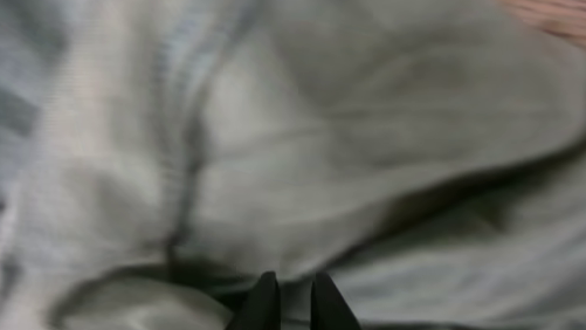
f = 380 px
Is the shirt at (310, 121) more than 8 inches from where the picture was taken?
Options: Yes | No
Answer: No
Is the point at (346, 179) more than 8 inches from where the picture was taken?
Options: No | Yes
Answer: No
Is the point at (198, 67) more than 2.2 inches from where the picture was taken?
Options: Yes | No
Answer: Yes
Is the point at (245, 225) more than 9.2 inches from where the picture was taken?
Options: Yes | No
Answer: No
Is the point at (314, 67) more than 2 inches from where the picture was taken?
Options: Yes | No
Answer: Yes
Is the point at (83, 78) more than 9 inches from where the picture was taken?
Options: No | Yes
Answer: No
